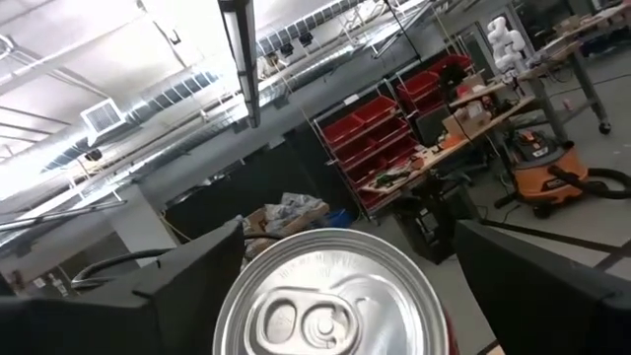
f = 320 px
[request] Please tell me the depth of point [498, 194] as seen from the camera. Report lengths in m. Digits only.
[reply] 3.28
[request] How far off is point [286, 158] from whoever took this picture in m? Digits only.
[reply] 4.46
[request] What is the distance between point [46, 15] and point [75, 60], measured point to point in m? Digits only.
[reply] 0.55
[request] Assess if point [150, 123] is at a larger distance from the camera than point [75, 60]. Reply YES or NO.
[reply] YES
